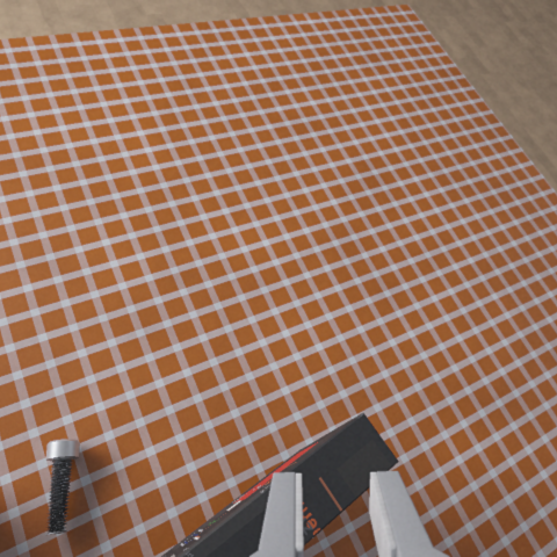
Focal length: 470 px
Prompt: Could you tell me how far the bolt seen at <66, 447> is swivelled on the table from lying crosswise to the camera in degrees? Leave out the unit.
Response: 84

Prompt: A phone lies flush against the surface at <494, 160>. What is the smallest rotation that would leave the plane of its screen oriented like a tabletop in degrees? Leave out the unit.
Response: 0

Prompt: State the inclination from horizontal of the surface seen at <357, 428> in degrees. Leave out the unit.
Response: 1

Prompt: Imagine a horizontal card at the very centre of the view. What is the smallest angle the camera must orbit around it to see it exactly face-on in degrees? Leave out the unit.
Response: 30

